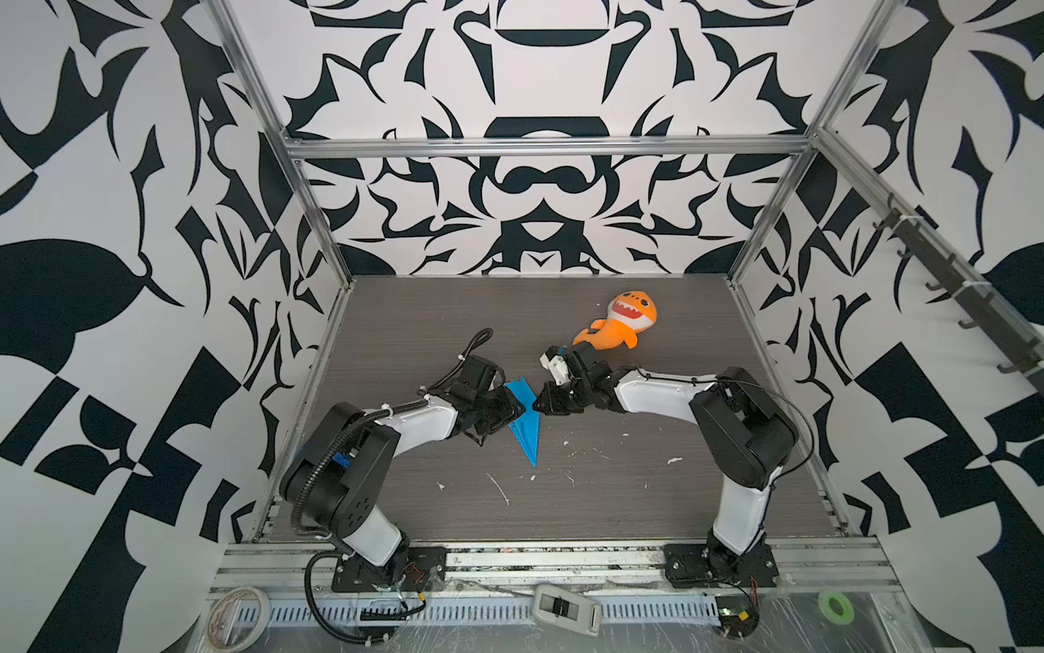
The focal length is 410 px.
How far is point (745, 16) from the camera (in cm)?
77.6
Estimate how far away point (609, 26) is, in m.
0.79
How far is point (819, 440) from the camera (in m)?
0.94
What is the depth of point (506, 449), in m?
0.91
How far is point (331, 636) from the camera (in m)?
0.68
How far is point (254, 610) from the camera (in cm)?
71.2
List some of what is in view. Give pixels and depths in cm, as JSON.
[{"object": "black corrugated cable", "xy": [316, 614], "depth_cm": 68.8}, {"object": "small black electronics board", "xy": [739, 617], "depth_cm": 71.7}, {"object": "white slotted cable duct", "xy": [318, 613], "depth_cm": 69.1}, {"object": "green tape roll", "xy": [825, 596], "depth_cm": 72.6}]
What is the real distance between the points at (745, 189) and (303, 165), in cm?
111.2
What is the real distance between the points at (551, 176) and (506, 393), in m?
0.55
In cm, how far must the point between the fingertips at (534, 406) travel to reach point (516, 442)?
8.7
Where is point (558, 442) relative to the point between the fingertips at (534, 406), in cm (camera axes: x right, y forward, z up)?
5.4, -2.2, -7.5
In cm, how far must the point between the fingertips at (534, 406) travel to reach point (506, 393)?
12.2
